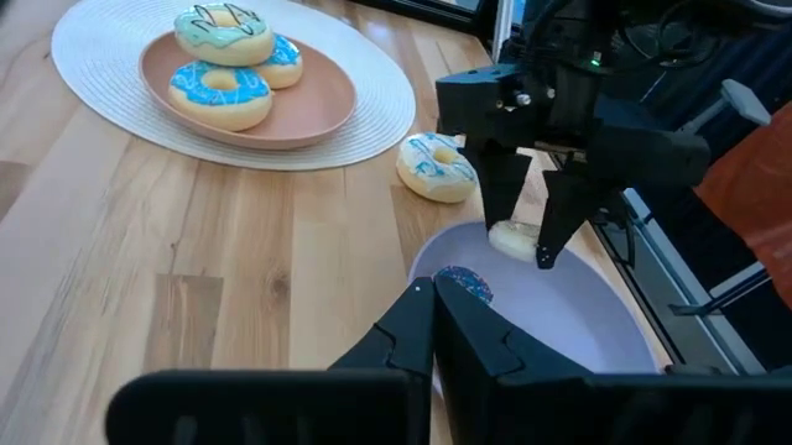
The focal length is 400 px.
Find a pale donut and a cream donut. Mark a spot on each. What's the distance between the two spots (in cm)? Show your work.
Pale donut: pixel (436, 171), depth: about 36.7 cm
Cream donut: pixel (224, 35), depth: about 34.2 cm
Gap in the image plane: about 21.7 cm
Depth gap = 36.7 - 34.2 = 2.5 cm
Distance = sqrt(gap in the image plane^2 + depth gap^2) = sqrt(21.7^2 + 2.5^2) = 21.8 cm
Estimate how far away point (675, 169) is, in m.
0.202
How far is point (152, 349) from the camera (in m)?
0.222
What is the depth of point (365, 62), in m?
0.529
